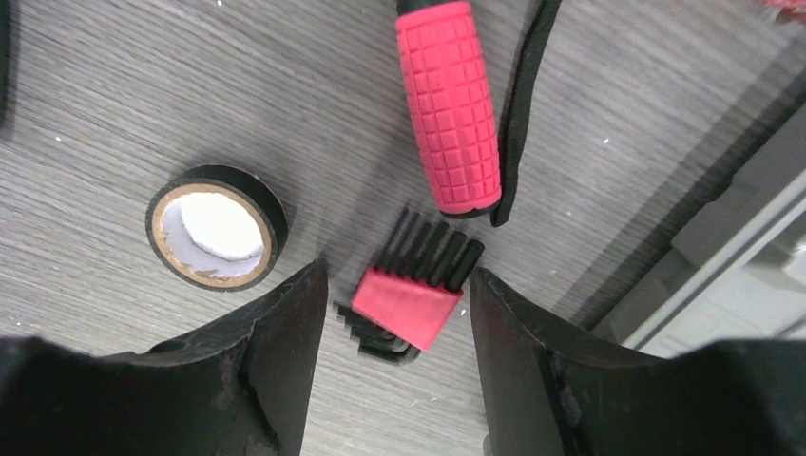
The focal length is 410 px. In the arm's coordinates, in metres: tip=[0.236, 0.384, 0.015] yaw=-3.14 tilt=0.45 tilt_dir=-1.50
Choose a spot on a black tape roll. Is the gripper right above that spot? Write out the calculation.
Black tape roll: at (214, 185)
Where the gripper would land: (396, 275)
Offset right in the picture ~ -0.054 m
Offset up in the picture ~ 0.038 m
Picture right, in the arm's axes = (cos(yaw), sin(yaw)) = (cos(-3.14), sin(-3.14)) = (-1.000, -0.002)
Picture up, in the arm's axes = (-sin(yaw), cos(yaw)) = (0.002, -1.000)
Move = offset right * picture right + offset up * picture up = -0.054 * (-1.000, -0.002) + 0.038 * (0.002, -1.000) = (0.054, -0.038) m
Goal = tip + move = (0.236, 0.384) + (0.054, -0.038) = (0.290, 0.346) m
Length of the move = sqrt(0.054**2 + (-0.038)**2) = 0.066 m
Lined up (within 0.02 m)? 0.066 >= 0.02, so no
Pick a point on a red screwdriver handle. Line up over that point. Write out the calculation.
Red screwdriver handle: at (437, 38)
Where the gripper would land: (396, 275)
Offset right in the picture ~ 0.011 m
Offset up in the picture ~ 0.079 m
Picture right, in the arm's axes = (cos(yaw), sin(yaw)) = (cos(-3.14), sin(-3.14)) = (-1.000, -0.002)
Picture up, in the arm's axes = (-sin(yaw), cos(yaw)) = (0.002, -1.000)
Move = offset right * picture right + offset up * picture up = 0.011 * (-1.000, -0.002) + 0.079 * (0.002, -1.000) = (-0.011, -0.079) m
Goal = tip + move = (0.236, 0.384) + (-0.011, -0.079) = (0.225, 0.305) m
Length of the move = sqrt((-0.011)**2 + (-0.079)**2) = 0.080 m
Lined up before moving (within 0.02 m)? 0.080 >= 0.02, so no
